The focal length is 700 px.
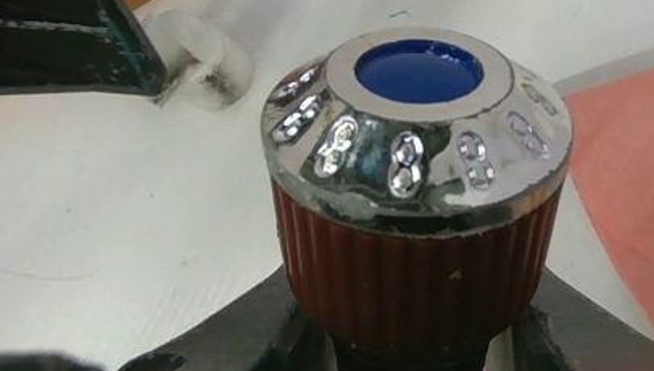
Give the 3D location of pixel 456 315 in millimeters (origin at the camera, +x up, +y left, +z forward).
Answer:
(-16, -16, 84)

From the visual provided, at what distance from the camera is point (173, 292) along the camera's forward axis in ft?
1.113

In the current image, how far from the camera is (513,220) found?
7.6 cm

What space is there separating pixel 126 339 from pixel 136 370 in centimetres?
27.7

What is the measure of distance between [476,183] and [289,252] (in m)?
0.027

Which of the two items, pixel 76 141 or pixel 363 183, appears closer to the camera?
pixel 363 183

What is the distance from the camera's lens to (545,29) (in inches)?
12.24

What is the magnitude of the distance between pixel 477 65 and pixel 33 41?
193 millimetres

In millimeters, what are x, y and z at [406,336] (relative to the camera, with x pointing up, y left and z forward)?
(-19, -10, 86)

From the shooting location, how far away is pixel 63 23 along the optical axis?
0.242 meters

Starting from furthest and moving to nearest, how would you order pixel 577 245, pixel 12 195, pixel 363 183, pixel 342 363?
1. pixel 12 195
2. pixel 577 245
3. pixel 342 363
4. pixel 363 183

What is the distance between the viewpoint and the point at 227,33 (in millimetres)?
383

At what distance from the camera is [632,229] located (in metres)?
0.260

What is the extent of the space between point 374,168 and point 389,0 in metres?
0.292

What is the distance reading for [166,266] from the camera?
1.132ft

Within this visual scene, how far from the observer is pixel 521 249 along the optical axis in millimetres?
81

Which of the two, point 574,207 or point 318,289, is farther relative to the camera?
point 574,207

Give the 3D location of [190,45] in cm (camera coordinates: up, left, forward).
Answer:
(6.4, 6.1, 32.9)

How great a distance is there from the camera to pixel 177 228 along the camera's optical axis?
1.151ft

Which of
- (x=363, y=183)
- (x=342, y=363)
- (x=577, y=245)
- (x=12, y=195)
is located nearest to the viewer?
(x=363, y=183)

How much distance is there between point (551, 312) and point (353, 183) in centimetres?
3.6

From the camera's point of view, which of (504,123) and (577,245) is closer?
(504,123)

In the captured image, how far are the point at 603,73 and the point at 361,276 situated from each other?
0.793 ft
